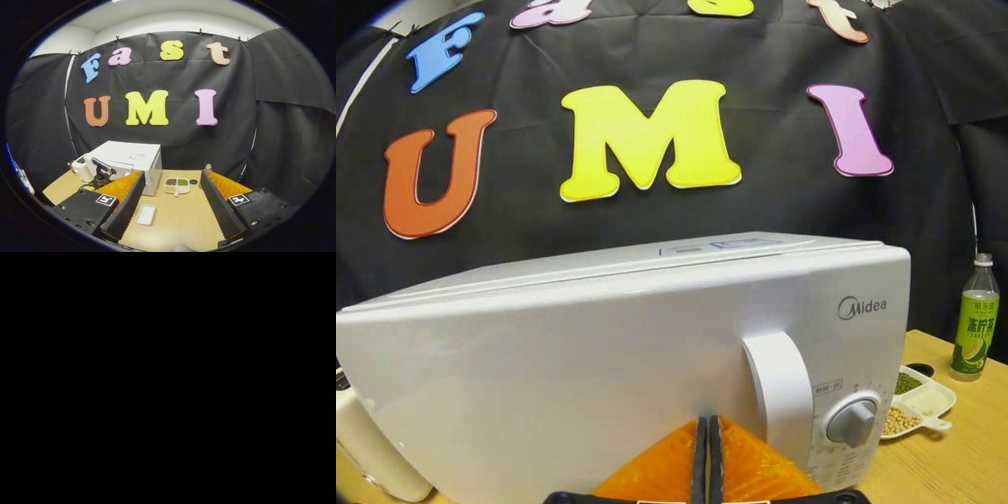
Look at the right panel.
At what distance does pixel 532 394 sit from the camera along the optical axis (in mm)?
126

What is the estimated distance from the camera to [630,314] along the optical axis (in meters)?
0.126

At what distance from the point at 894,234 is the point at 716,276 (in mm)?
703

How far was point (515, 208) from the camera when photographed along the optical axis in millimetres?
550

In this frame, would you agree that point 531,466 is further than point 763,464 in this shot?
Yes

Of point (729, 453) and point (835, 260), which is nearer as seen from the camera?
point (729, 453)

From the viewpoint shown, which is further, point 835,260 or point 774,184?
point 774,184

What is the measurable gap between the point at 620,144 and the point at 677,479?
61.9 centimetres

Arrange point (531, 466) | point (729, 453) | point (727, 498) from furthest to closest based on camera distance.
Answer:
point (531, 466) > point (729, 453) > point (727, 498)

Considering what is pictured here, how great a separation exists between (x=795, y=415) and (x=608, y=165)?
582 mm

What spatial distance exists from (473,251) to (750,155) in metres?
0.605

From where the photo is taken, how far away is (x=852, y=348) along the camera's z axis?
0.133 meters

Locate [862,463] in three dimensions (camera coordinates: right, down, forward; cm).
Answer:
(13.7, 17.6, 14.5)

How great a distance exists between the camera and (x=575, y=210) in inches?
22.54

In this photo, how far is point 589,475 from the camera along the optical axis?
13.1 centimetres

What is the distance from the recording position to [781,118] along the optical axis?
2.025ft

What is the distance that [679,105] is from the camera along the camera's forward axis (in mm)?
604

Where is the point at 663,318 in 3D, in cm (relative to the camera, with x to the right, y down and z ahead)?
(-0.4, 3.1, 12.7)

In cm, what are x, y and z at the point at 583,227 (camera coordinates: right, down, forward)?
(-16.9, -5.4, 57.5)

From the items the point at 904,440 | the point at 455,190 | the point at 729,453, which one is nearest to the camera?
the point at 729,453

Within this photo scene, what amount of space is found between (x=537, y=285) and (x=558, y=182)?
489 mm

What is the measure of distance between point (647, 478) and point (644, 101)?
0.689m

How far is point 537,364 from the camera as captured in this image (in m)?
0.125
